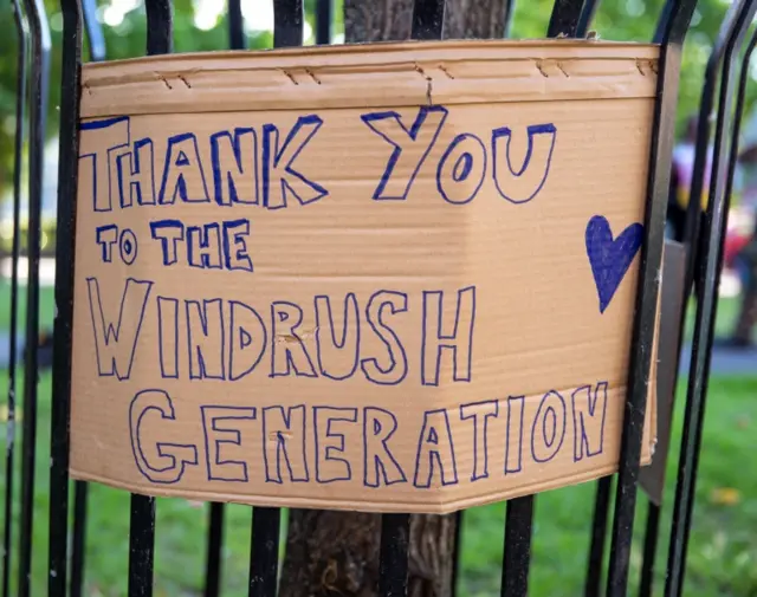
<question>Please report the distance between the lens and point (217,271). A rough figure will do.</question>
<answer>1.3 m.</answer>
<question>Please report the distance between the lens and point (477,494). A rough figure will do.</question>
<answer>1.3 m.</answer>
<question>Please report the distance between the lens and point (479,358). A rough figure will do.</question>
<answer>1.3 m.</answer>
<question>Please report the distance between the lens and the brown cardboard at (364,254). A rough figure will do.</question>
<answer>1.3 m.</answer>
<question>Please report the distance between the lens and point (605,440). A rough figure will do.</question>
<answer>1.4 m.</answer>
